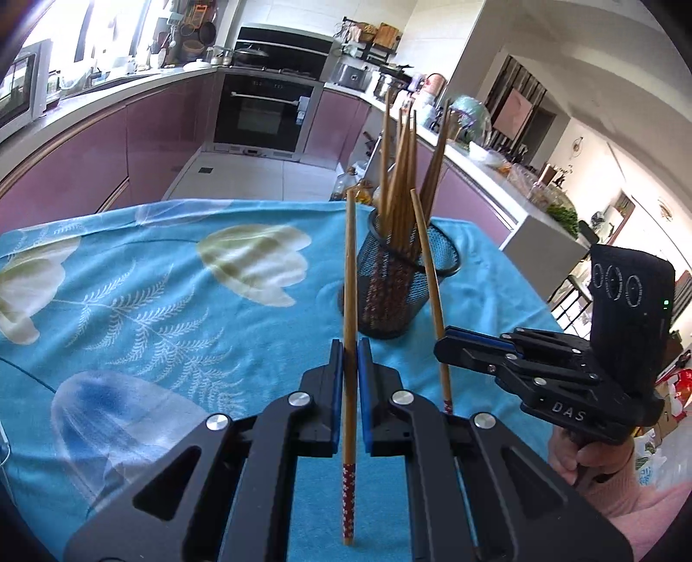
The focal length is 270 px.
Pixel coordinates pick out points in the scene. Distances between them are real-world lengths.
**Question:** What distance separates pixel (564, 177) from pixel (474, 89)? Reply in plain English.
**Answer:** Approximately 356.8 cm.

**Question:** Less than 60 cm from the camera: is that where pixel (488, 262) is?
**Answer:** Yes.

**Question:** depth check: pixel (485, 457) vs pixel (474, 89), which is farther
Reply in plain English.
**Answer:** Pixel (474, 89), I'd say.

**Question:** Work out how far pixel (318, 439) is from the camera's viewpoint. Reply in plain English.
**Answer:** I'd say 6.8 cm.

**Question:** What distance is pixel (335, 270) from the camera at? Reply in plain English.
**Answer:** Estimated at 30.9 cm.

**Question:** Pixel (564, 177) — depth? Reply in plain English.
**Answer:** I'd say 330.6 cm.

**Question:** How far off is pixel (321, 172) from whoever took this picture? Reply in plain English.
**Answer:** About 228.9 cm.

